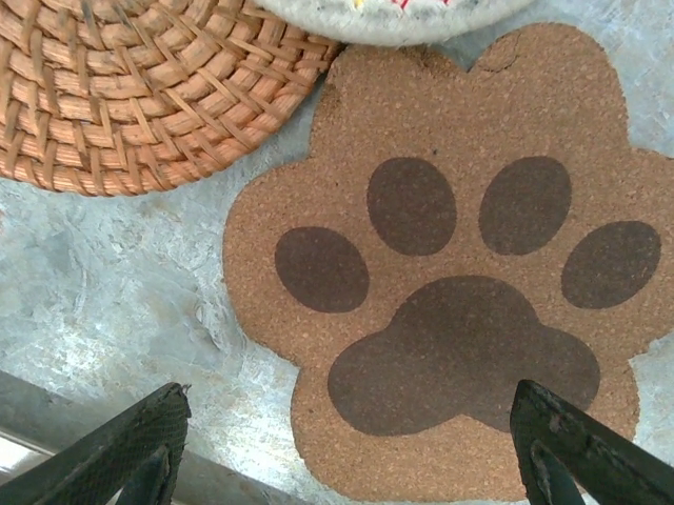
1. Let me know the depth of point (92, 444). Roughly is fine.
7 centimetres.
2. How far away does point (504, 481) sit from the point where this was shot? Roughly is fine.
11 centimetres.
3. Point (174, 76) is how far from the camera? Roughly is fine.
9 centimetres.
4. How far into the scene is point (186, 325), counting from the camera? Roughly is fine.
11 centimetres.
